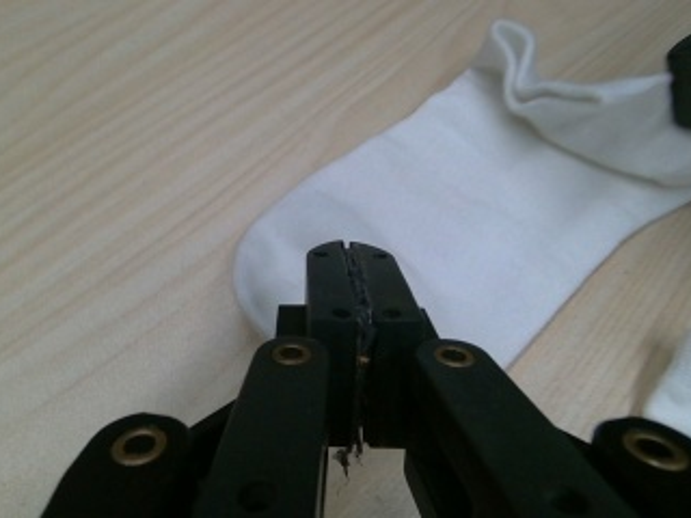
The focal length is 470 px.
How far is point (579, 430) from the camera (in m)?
0.123
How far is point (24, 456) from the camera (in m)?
0.115
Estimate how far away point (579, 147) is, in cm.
16.2
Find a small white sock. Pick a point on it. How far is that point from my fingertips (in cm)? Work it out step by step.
Where the fingertips would meet: pixel (346, 290), depth ≈ 11.4 cm
Small white sock: pixel (506, 186), depth ≈ 16.1 cm
Forward = object depth − fingertip depth = 16.1 − 11.4 = 4.7 cm
Right of the fingertips ≈ 5.9 cm
Down from the fingertips ≈ -3.3 cm
Straight-line distance = √(forward² + right² + down²) = √(4.7² + 5.9² + (-3.3)²) = 8.2 cm
